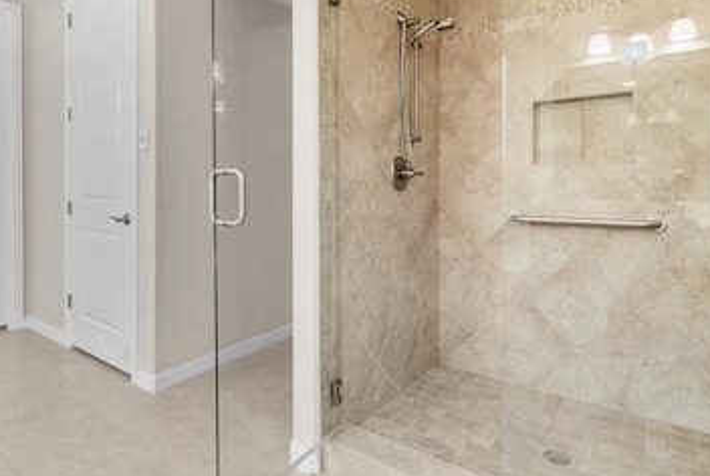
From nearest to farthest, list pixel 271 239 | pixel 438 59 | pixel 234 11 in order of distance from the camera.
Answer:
pixel 234 11
pixel 271 239
pixel 438 59

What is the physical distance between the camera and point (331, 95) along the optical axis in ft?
5.51

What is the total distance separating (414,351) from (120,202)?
5.72 feet

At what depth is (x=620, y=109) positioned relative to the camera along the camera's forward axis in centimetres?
209

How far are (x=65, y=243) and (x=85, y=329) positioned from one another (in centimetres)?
56

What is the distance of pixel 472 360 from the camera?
8.34ft

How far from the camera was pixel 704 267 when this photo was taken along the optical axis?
200 centimetres

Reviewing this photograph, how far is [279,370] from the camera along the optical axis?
212cm

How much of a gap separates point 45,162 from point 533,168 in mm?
2996

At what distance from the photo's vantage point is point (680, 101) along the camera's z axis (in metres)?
1.97

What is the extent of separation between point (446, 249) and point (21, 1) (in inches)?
130

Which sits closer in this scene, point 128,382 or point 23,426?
point 23,426

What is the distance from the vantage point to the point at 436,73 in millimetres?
2462

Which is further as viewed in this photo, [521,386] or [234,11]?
[521,386]

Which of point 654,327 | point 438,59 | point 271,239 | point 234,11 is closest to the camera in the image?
point 234,11

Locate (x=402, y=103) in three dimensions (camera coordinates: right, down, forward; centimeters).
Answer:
(21, -64, 216)

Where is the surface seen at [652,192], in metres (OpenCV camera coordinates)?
(1.23, -0.21, 2.07)

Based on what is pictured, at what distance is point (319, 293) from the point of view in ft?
5.58

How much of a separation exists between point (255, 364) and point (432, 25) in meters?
1.80

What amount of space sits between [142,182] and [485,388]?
6.48ft

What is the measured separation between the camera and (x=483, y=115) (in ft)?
7.98

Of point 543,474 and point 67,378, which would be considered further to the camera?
point 67,378

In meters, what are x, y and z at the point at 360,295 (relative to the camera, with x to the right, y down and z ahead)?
(0.01, 0.22, 1.93)
